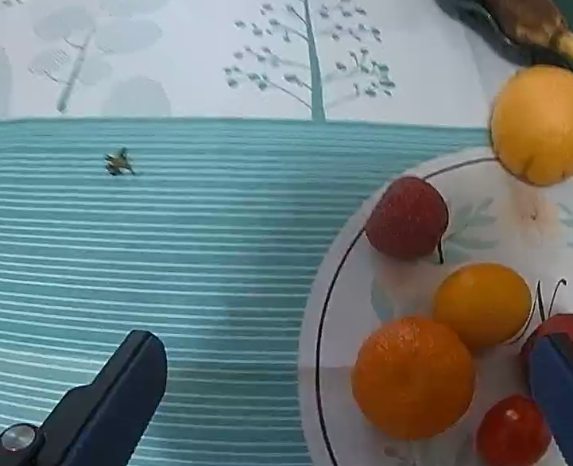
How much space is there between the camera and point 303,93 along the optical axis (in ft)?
0.75

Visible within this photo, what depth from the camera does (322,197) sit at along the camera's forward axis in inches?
8.01

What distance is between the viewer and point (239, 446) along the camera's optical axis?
160 millimetres

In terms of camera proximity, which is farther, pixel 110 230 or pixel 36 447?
pixel 110 230

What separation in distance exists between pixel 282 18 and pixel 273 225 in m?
0.13

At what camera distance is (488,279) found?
0.527 feet

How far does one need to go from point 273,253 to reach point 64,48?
0.554ft

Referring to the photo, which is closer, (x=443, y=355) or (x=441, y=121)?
(x=443, y=355)

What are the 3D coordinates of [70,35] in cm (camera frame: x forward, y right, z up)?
(24.4, -12.7, 11.0)

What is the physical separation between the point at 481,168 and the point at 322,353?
0.369 feet

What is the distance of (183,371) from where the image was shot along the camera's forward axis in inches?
6.74

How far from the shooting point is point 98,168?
207mm

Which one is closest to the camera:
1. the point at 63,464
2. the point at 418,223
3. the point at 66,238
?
the point at 63,464

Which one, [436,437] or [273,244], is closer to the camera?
[436,437]

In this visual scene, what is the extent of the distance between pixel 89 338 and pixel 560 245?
203 millimetres

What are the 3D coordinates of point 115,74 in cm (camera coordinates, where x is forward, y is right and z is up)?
(23.1, -8.9, 7.9)

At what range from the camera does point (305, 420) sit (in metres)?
0.17

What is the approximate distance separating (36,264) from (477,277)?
173mm

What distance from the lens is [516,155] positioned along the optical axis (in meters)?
0.19

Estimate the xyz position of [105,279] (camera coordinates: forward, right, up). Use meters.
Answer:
(0.185, -0.072, -0.019)

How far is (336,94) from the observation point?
22.8cm

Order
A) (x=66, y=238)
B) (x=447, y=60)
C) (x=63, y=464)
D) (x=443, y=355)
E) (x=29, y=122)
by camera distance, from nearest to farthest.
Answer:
(x=63, y=464) → (x=443, y=355) → (x=66, y=238) → (x=29, y=122) → (x=447, y=60)

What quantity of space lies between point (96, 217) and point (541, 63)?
0.24 meters
